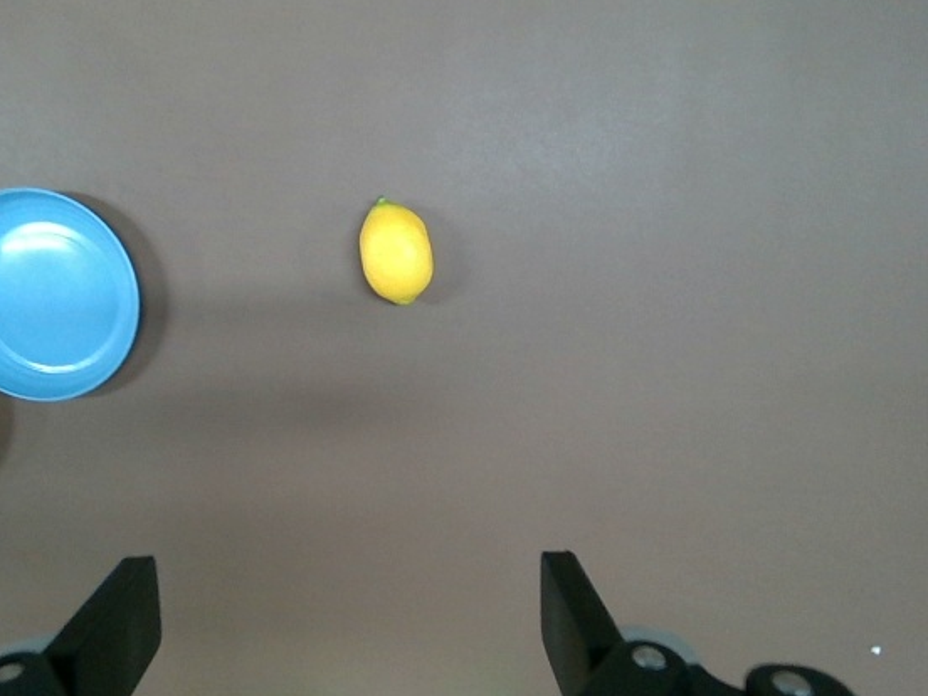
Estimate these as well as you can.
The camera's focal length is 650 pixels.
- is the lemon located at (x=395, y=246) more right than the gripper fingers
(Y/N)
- Y
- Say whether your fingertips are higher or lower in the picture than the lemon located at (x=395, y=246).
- lower
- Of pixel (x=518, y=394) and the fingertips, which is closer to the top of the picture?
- pixel (x=518, y=394)
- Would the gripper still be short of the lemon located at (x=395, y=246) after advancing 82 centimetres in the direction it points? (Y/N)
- N
